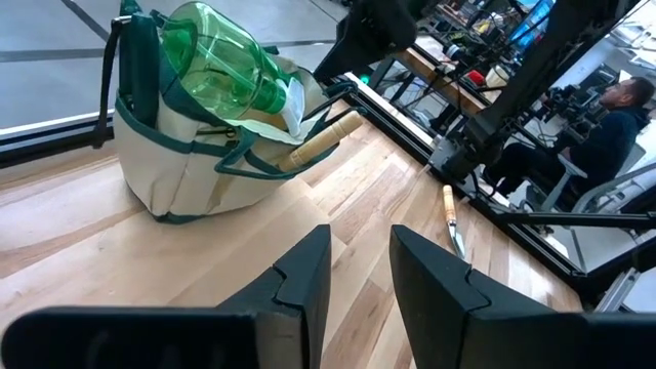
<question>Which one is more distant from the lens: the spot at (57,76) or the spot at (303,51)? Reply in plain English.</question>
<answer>The spot at (303,51) is the more distant one.</answer>
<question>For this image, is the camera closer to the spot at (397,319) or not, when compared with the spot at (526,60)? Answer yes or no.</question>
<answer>yes</answer>
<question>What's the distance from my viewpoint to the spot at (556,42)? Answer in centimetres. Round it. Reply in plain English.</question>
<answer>I'd estimate 53 cm.</answer>
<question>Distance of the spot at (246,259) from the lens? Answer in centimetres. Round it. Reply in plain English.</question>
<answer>35 cm.</answer>
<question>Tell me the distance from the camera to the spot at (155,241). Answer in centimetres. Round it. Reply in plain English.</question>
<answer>31 cm, roughly.</answer>
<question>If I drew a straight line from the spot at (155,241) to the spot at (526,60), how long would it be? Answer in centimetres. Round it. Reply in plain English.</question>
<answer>It comes to 64 cm.</answer>
